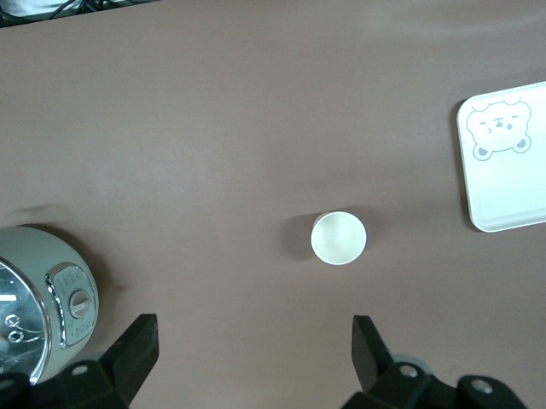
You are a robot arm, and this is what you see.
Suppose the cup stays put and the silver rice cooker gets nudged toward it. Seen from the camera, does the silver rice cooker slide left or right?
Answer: Right.
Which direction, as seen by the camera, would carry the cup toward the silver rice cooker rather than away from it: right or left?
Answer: Left.
